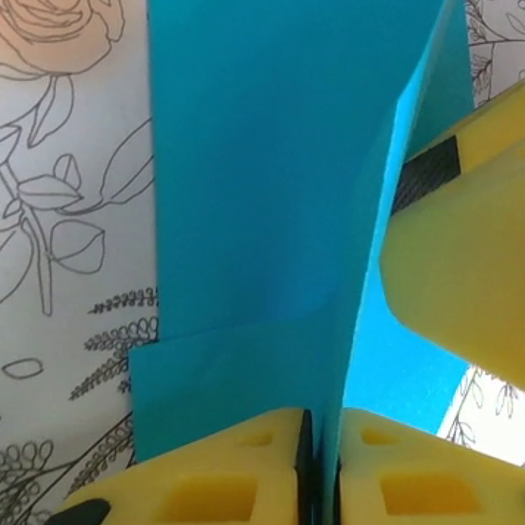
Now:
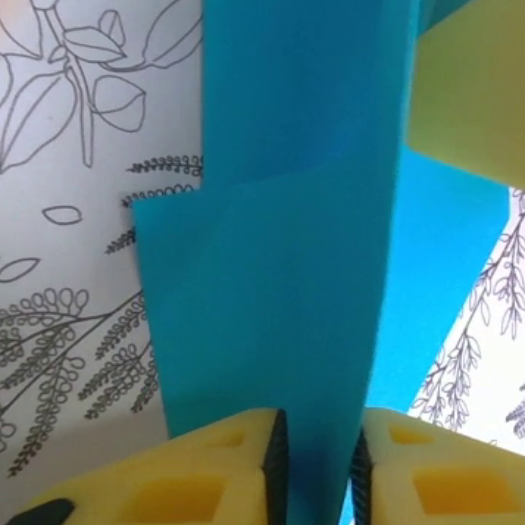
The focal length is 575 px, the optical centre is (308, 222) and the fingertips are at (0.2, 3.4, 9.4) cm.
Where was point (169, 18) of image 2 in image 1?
[126, 153]
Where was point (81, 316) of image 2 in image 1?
[46, 468]
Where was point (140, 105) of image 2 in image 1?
[99, 244]
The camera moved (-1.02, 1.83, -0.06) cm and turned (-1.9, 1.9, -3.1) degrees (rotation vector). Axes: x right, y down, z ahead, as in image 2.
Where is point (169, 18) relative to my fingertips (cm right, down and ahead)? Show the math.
In image 1: (126, 153)
Lens distortion: small
Corrected for the turn = (126, 153) rotated by (1.9, -1.9, 3.1) degrees = (108, 122)
Disparity in y = 122 - 18 = 104 px
Pixels from centre = 122 - 222 = -100 px
Depth = (focal length * move down - pixels from centre * move ahead) / disparity = (575 * 1.83 - (-100) * (-0.06)) / 104 = (1052.25 - 6) / 104 = 1046.25 / 104 = 10.1 cm
Right of the camera = (x - centre x) * depth / focal length = (169 - 308) * 10.1 / 575 = -2.4 cm
Down from the camera = (y - centre y) * depth / focal length = (18 - 222) * 10.1 / 575 = -3.6 cm
Offset = (right, down, depth) - fingertips = (-2.4, -3.6, 10.1) - (0.2, 3.4, 9.4) = (-2.6, -7.0, 0.7) cm
If I closed now, would that point be between the fingertips? no
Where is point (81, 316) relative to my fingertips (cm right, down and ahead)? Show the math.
In image 1: (46, 468)
Lens distortion: small
Corrected for the turn = (46, 468) rotated by (1.9, -1.9, 3.1) degrees = (14, 435)
Disparity in y = 435 - 316 = 119 px
Pixels from centre = 435 - 222 = 213 px
Depth = (focal length * move down - pixels from centre * move ahead) / disparity = (575 * 1.83 - 213 * (-0.06)) / 119 = (1052.25 - (-12.78)) / 119 = 1065.03 / 119 = 8.9 cm
Right of the camera = (x - centre x) * depth / focal length = (81 - 308) * 8.9 / 575 = -3.5 cm
Down from the camera = (y - centre y) * depth / focal length = (316 - 222) * 8.9 / 575 = 1.5 cm
Offset = (right, down, depth) - fingertips = (-3.5, 1.5, 8.9) - (0.2, 3.4, 9.4) = (-3.7, -1.9, -0.5) cm
If I closed now, would that point be between the fingertips? no
